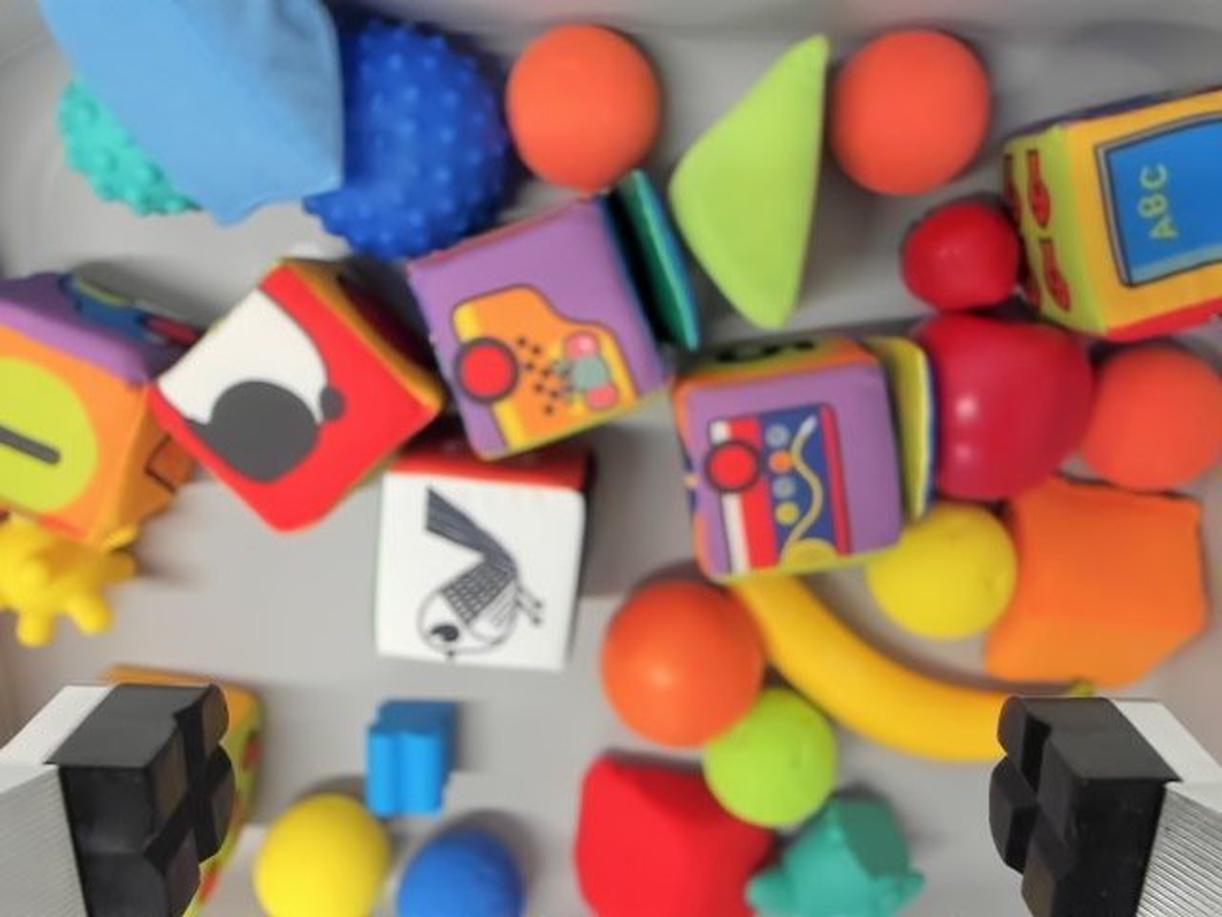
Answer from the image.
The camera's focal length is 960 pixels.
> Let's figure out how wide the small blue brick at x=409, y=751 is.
That'd be about 3.9 centimeters.
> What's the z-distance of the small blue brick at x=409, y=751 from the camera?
About 45.0 centimeters from the camera.
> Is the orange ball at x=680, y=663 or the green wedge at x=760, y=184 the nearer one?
the green wedge
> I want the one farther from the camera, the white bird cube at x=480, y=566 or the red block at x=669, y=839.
I'd go with the red block.
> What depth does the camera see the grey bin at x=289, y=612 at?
Roughly 47.1 centimeters.
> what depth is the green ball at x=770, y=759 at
Roughly 42.7 centimeters from the viewpoint.
